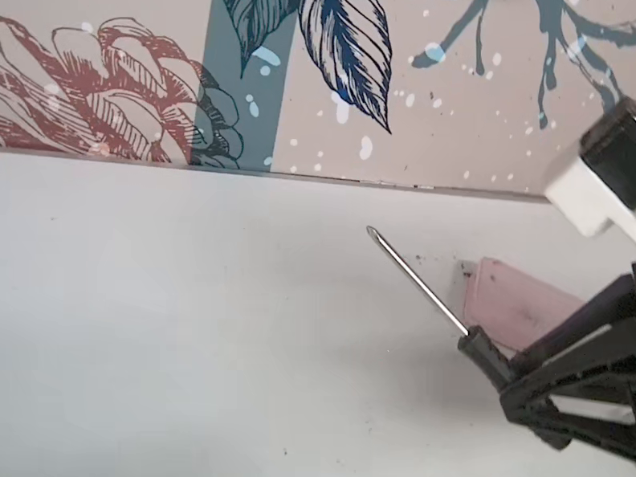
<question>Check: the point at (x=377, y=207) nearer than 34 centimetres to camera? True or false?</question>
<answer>False.</answer>
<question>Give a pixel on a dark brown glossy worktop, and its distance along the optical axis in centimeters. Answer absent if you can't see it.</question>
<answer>absent</answer>
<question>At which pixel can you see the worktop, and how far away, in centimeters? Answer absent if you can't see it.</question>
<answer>(x=210, y=421), 35.7 centimetres</answer>
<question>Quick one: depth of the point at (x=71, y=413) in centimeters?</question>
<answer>About 34.0 centimetres from the camera.</answer>
